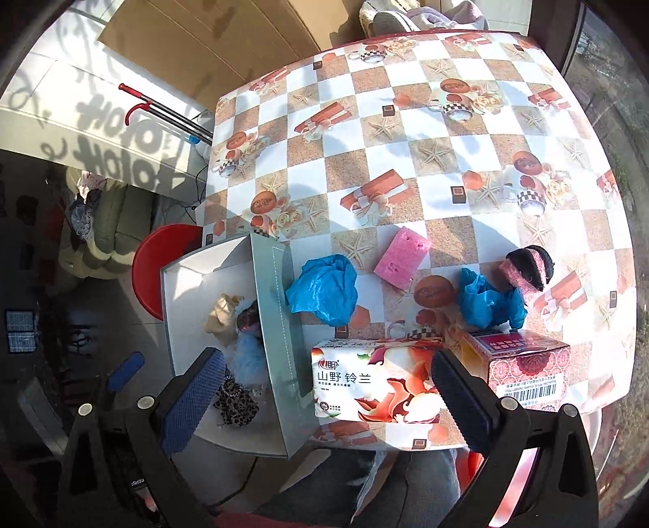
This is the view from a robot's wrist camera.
[request] how far the spot at pixel (358, 464) from the spot at pixel (223, 112)
Use m.
[reply] about 0.841 metres
[request] Please tell me the depth of the spot at pixel (358, 464) as seen from the camera. Use m.
[reply] about 0.427 metres
[request] How far is it from the spot at pixel (116, 333) over to the spot at pixel (490, 189) in m?
[reply] about 2.551 metres
[request] Tell me the distance from the viewpoint to the spot at pixel (367, 478). Use m.
[reply] about 0.401 metres
[request] The spot at pixel (223, 112) or the spot at pixel (344, 325): which one is nearer the camera?
[reply] the spot at pixel (344, 325)
